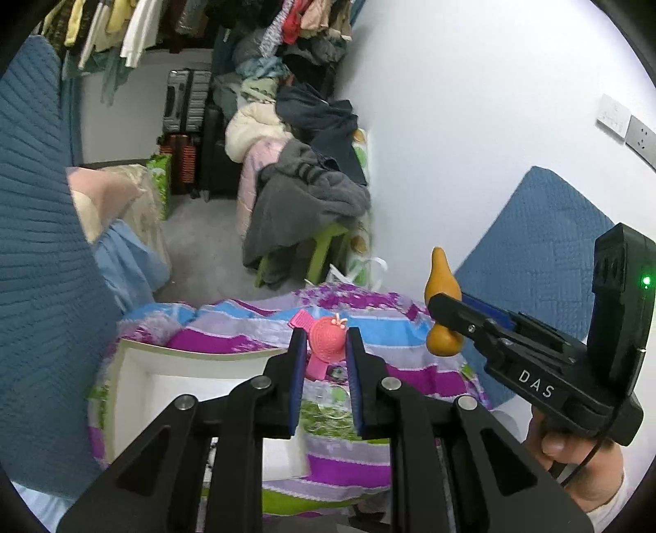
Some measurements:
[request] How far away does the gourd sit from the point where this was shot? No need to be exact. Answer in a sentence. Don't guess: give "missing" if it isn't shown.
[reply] Looking through the camera, the gourd is about 172 mm away.
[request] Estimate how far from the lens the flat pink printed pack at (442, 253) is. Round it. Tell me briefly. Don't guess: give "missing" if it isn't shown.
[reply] missing
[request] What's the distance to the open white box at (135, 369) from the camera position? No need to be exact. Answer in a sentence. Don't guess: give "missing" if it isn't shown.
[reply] Seen from the camera, the open white box at (135, 369) lies at a depth of 285 mm.
